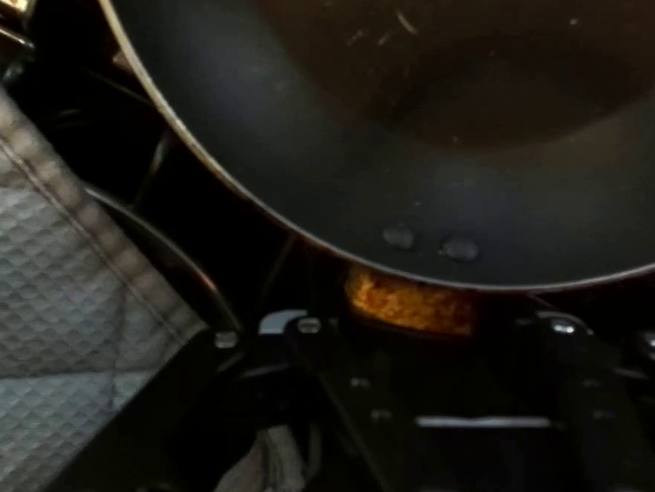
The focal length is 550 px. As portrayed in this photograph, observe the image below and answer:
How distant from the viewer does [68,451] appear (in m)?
0.150

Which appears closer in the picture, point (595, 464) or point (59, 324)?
point (595, 464)

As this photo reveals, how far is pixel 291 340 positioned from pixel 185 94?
0.062m

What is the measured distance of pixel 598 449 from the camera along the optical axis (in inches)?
3.22

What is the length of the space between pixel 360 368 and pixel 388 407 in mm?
12

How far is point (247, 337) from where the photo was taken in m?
0.121

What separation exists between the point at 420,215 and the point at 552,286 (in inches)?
1.49

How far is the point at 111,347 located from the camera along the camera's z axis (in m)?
0.152

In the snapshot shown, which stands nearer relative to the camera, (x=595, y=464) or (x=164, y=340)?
(x=595, y=464)

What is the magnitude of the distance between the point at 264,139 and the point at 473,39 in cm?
6.9

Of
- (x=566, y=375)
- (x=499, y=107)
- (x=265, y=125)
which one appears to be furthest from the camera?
(x=499, y=107)

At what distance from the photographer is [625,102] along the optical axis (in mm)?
162

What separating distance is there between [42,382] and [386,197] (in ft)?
0.353

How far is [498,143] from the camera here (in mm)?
165

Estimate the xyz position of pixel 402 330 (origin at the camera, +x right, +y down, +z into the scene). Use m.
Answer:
(0.020, 0.023, 0.147)

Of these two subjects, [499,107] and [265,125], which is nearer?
[265,125]

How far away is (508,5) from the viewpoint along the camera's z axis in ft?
0.510

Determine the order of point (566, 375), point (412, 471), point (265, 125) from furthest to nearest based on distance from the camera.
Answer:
point (265, 125)
point (566, 375)
point (412, 471)

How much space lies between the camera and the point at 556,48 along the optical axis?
159 millimetres

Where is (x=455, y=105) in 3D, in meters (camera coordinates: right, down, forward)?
(0.037, -0.041, 0.163)

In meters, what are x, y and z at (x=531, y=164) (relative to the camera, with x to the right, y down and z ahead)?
(0.060, -0.024, 0.163)

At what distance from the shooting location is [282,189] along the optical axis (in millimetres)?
137

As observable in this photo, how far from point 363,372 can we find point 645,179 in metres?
0.104
